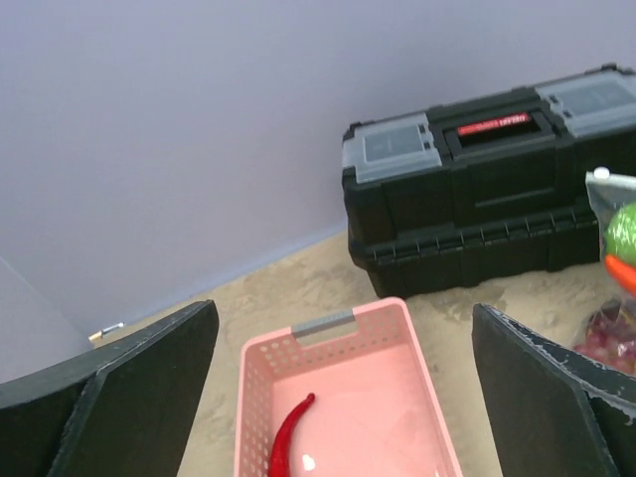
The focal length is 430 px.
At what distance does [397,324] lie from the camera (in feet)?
1.764

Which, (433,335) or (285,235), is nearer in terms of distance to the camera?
(433,335)

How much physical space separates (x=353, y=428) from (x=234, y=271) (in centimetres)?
38.3

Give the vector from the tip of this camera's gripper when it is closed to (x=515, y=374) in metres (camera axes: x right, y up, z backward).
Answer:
(0.040, -0.009, 0.047)

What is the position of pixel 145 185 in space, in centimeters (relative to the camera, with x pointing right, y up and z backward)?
(-25.7, 8.0, -67.5)

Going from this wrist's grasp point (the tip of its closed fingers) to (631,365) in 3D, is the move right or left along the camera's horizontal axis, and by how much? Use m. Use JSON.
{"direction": "right", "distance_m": 0.295}

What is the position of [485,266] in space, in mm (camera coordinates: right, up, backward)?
(233, -39, -573)

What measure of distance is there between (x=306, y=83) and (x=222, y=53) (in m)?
0.126

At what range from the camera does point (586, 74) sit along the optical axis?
0.545 m

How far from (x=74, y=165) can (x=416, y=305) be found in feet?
1.714

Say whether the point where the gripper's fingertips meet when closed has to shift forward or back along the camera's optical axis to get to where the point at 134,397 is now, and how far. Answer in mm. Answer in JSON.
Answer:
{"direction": "back", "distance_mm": 49}

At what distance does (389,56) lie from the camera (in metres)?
0.663

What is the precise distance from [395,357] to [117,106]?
0.502 meters

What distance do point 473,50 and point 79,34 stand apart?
1.870 ft

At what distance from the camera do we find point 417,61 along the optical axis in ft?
2.223

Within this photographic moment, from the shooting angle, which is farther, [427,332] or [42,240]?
[42,240]

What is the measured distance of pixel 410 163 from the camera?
510 millimetres

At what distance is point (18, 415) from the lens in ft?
0.221

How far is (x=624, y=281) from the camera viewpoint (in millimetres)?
407

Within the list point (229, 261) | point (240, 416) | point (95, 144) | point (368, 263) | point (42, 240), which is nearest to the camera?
point (240, 416)

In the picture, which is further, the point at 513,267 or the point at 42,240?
the point at 42,240

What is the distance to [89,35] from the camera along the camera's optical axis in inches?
22.04

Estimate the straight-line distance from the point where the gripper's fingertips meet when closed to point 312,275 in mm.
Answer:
580

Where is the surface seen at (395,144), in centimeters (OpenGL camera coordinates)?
(10.2, 12.3, -55.3)

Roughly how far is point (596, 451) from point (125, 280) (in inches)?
30.69

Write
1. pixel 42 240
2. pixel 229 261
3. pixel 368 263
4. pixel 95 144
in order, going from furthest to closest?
pixel 229 261 → pixel 42 240 → pixel 95 144 → pixel 368 263

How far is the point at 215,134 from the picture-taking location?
0.661 meters
